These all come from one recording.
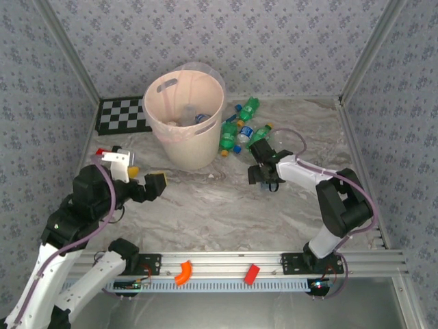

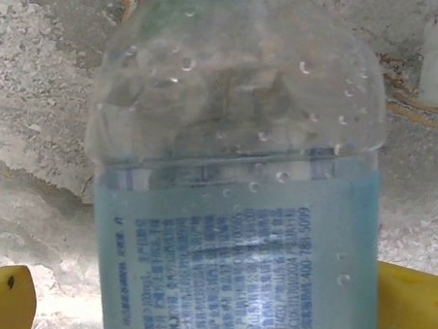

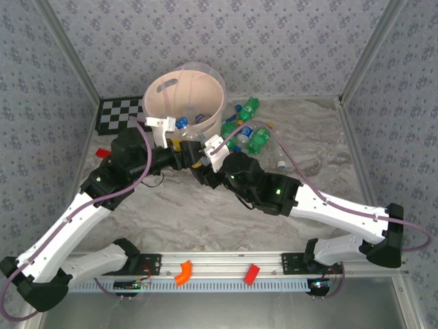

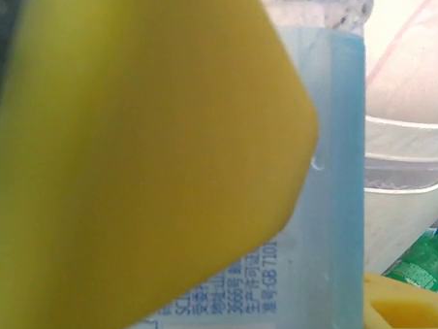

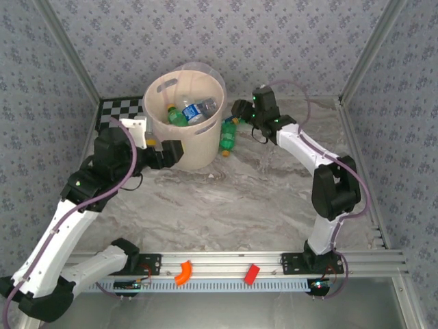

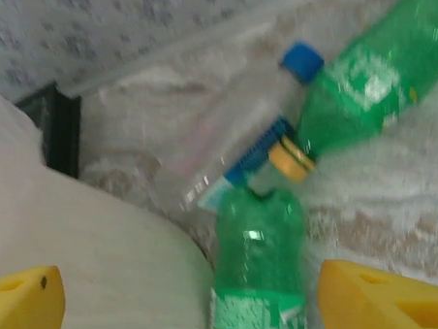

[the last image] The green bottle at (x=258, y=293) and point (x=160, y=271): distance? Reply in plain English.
The distance from the green bottle at (x=258, y=293) to point (x=160, y=271) is 6.0cm.
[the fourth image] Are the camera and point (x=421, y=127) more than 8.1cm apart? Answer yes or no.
yes
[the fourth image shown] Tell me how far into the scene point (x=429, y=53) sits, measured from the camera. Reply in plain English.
The camera's distance to point (x=429, y=53) comes out to 37.3cm.
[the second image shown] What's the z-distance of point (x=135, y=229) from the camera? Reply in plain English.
Looking through the camera, point (x=135, y=229) is about 6.3cm away.
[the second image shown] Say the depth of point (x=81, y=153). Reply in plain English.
Judging by eye, point (x=81, y=153) is 11.2cm from the camera.
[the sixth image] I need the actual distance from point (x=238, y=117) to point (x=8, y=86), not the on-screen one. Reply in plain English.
Straight-line distance, point (x=238, y=117) to point (x=8, y=86): 38.6cm.
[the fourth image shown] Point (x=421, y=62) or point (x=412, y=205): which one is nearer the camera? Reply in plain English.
Comparing how far point (x=421, y=62) and point (x=412, y=205) are from the camera, the nearer is point (x=412, y=205).
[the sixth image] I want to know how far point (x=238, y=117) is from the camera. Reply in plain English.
The distance from the camera to point (x=238, y=117) is 29.2cm.
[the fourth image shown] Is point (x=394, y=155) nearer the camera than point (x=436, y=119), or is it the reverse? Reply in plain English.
When point (x=394, y=155) and point (x=436, y=119) are compared by distance to the camera, the closer is point (x=394, y=155).
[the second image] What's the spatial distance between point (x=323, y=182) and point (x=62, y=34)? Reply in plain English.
Measured in 3D, the distance from point (x=323, y=182) to point (x=62, y=34) is 8.5cm.
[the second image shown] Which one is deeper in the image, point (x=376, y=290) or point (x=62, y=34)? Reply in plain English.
Measured from the camera, the farther of point (x=62, y=34) and point (x=376, y=290) is point (x=62, y=34).
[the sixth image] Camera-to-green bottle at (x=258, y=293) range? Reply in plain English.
Relative to the camera, the green bottle at (x=258, y=293) sits at a depth of 23.2cm.
